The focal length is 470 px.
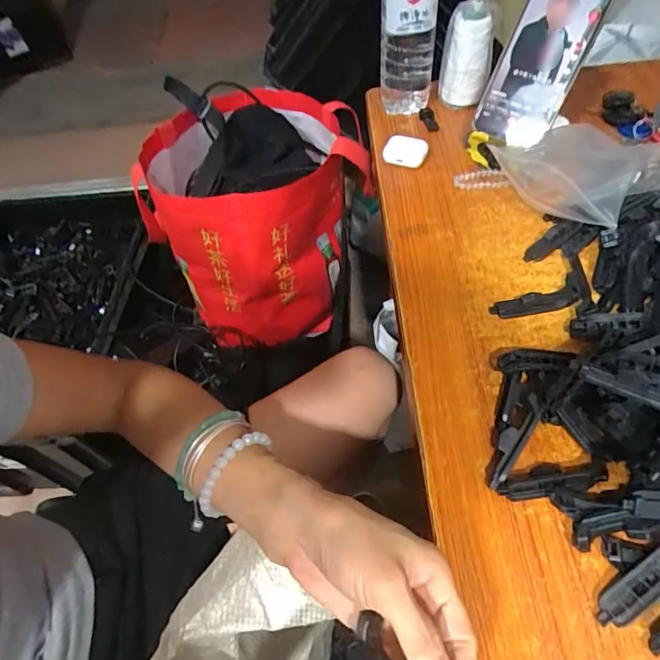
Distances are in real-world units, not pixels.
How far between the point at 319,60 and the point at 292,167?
1.620ft

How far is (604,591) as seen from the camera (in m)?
0.283

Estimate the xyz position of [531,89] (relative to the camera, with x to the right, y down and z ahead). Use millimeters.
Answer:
(215, -257, 495)

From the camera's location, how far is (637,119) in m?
0.563

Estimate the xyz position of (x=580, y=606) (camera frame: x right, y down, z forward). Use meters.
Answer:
(0.152, 0.168, 0.282)

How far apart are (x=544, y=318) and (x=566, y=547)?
190 mm

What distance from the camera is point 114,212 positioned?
104.9 cm

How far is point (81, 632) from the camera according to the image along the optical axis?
32.2 centimetres

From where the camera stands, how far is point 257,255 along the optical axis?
0.627m

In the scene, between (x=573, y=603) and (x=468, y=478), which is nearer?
(x=573, y=603)

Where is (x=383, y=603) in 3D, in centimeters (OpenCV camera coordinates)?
(2.5, 12.9, 21.9)

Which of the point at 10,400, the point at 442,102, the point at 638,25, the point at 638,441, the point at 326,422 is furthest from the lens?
the point at 638,25

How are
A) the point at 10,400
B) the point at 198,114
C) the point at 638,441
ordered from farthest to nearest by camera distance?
the point at 198,114 → the point at 638,441 → the point at 10,400

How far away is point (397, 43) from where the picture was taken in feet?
1.801

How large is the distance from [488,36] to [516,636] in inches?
23.96

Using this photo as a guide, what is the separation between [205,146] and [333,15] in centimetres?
37.0

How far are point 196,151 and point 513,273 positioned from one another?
526mm

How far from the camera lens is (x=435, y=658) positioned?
216mm

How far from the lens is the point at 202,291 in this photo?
73.0 centimetres

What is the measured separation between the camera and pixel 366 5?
0.751 metres

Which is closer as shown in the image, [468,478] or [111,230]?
[468,478]

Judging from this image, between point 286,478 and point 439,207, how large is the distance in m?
0.353
